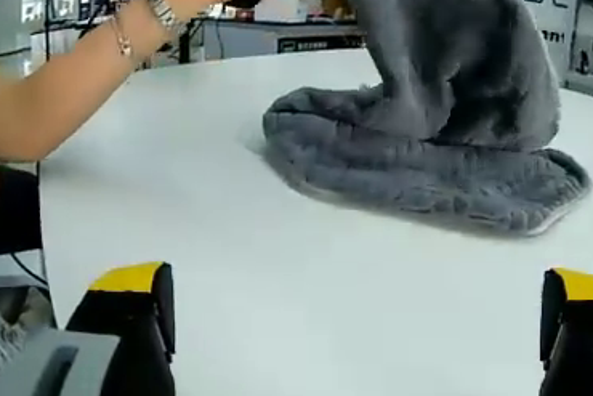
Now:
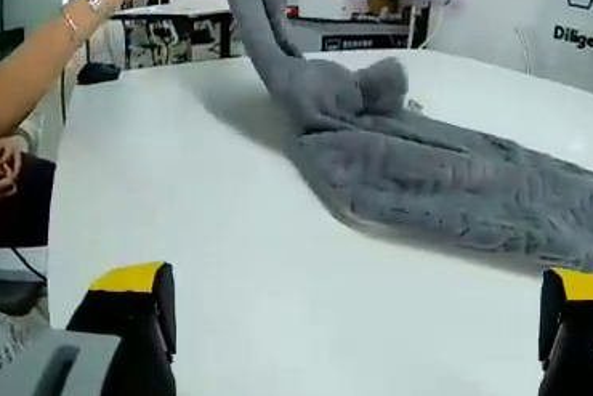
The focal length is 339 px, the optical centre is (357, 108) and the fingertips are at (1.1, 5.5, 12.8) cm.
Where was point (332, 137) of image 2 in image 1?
[291, 119]
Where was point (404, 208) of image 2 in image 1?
[350, 179]
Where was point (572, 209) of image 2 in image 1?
[508, 181]
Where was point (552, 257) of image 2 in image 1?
[479, 216]
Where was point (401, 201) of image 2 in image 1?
[348, 174]
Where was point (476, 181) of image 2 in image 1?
[416, 158]
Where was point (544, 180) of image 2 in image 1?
[480, 156]
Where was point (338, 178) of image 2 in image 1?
[296, 156]
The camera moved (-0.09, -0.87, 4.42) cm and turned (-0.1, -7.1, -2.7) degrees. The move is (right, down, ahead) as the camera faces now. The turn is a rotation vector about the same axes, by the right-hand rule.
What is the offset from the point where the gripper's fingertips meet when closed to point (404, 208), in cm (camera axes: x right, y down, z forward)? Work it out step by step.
Match in image 1: (350, 179)
Lens distortion: too large to triangulate
Estimated depth ~ 25.0 cm
Right of the camera ~ 3.6 cm
Down from the camera ~ 7.7 cm
Offset = (right, down, depth) - fingertips = (3.6, 7.7, 25.0) - (1.1, 5.5, 12.8) = (2.5, 2.2, 12.2) cm
Would the fingertips close on that exact spot? no
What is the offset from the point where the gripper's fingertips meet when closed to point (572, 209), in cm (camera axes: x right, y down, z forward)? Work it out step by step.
Match in image 1: (508, 181)
Lens distortion: too large to triangulate
Estimated depth ~ 25.6 cm
Right of the camera ~ 19.7 cm
Down from the camera ~ 9.3 cm
Offset = (right, down, depth) - fingertips = (19.7, 9.3, 25.6) - (1.1, 5.5, 12.8) = (18.6, 3.8, 12.8) cm
Would the fingertips close on that exact spot? no
